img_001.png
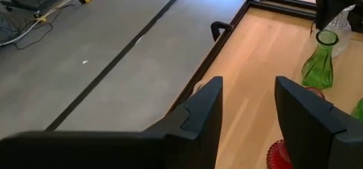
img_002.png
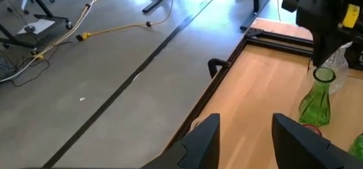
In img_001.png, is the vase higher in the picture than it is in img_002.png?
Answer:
yes
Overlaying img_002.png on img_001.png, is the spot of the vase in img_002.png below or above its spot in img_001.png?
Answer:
below
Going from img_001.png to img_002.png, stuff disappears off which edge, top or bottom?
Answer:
bottom
